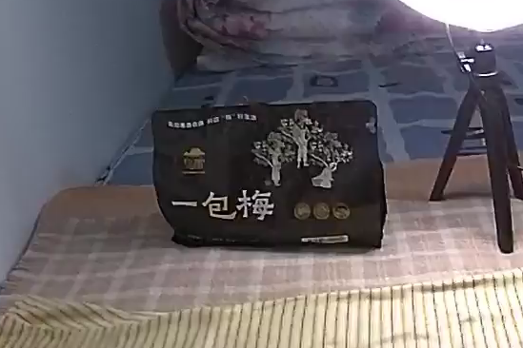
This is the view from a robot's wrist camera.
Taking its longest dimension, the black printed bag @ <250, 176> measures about 23.9 cm.
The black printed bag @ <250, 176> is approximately 14.3 cm in width.
